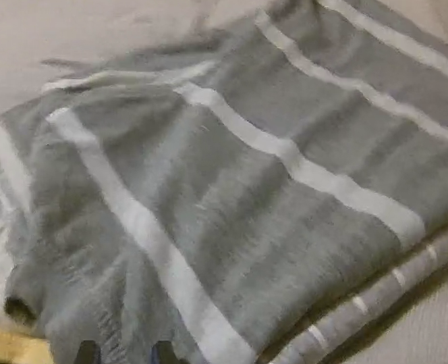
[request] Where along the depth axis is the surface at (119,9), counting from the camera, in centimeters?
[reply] 55.5 centimeters
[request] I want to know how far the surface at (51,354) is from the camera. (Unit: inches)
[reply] 5.9 inches
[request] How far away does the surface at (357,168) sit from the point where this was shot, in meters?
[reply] 0.204 meters
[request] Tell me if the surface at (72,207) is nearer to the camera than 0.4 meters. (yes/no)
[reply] Yes
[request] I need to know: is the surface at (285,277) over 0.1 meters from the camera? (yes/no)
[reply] Yes
